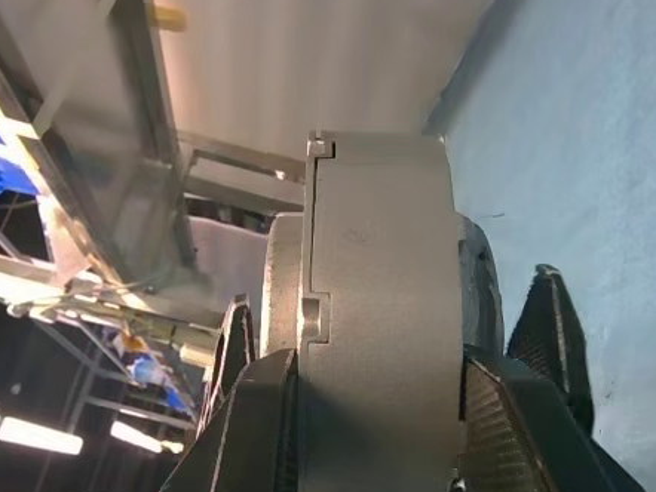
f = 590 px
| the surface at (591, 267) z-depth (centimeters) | 28.0 |
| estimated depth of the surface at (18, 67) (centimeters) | 47.0 |
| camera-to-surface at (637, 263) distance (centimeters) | 24.4 |
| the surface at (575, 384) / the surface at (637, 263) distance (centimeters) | 15.3 |
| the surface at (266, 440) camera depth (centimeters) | 6.9 |
